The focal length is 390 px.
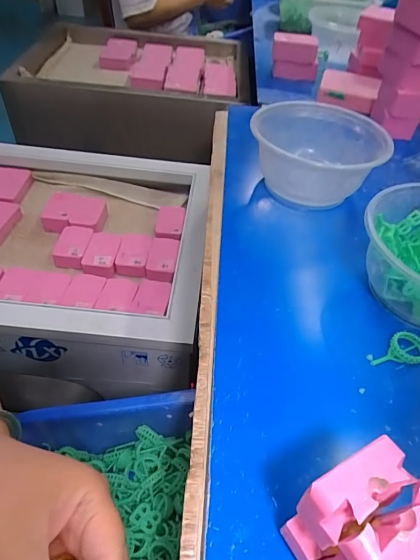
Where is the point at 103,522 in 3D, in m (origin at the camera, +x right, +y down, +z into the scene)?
(-0.053, 0.119, 0.186)

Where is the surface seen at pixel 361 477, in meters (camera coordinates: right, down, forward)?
(0.060, 0.078, 0.149)

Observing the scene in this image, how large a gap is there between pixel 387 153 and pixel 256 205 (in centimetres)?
13.1

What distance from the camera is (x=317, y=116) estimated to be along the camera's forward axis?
1.397 feet

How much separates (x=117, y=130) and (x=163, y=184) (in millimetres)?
232

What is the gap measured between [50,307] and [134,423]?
0.216 meters

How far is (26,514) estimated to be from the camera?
0.175m

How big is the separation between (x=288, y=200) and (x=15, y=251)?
43.0 centimetres

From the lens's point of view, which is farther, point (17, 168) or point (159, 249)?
point (17, 168)

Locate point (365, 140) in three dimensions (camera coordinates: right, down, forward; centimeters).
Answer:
(16.2, -14.6, 41.3)

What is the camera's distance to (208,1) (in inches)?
43.10

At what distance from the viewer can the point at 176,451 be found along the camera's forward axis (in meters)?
0.338

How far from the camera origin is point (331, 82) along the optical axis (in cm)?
60.2

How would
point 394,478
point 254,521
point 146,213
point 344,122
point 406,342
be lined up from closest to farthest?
point 394,478
point 254,521
point 406,342
point 344,122
point 146,213

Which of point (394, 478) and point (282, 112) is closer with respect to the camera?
point (394, 478)

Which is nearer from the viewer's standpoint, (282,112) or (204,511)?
(204,511)

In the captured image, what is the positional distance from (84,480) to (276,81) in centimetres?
63.6

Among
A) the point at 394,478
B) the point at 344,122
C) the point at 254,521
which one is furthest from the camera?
the point at 344,122

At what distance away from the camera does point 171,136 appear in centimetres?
87.1

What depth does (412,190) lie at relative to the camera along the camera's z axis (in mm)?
328

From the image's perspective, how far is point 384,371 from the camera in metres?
0.269

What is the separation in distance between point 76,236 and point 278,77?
414 mm

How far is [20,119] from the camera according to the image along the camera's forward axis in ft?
2.761
